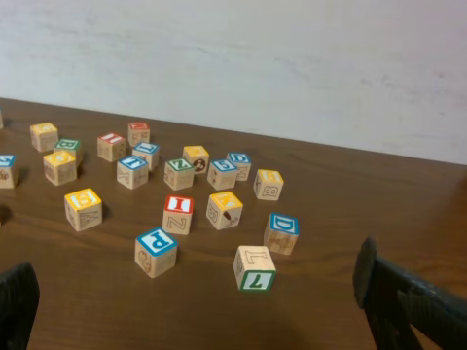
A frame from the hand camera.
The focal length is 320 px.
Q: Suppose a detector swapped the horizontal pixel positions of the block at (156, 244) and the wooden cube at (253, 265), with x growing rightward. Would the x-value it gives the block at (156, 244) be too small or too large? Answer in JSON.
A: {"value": "too large"}
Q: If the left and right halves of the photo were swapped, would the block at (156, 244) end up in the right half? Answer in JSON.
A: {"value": "yes"}
